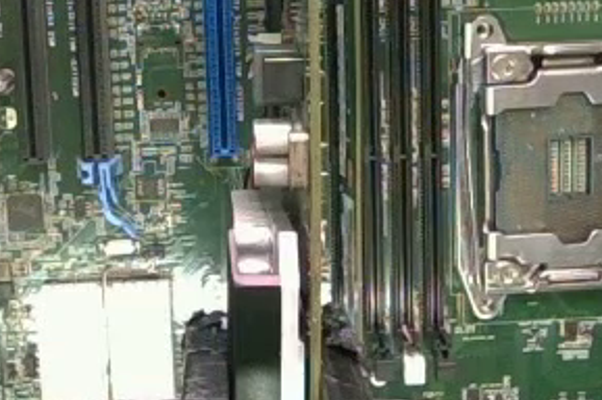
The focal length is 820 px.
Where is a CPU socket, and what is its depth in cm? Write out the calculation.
Position in the image: (567, 132)
Opposite edges: (564, 42), (571, 288)
Size in the image = √((571 − 564)² + (288 − 42)²) = 246 px
True size ≈ 8.3 cm
Distance from the camera = focal length × true size / size in the image = 820 × 8.3 / 246 = 27.7 cm
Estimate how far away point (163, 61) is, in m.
0.27
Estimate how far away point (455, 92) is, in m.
0.27
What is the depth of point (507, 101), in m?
0.27
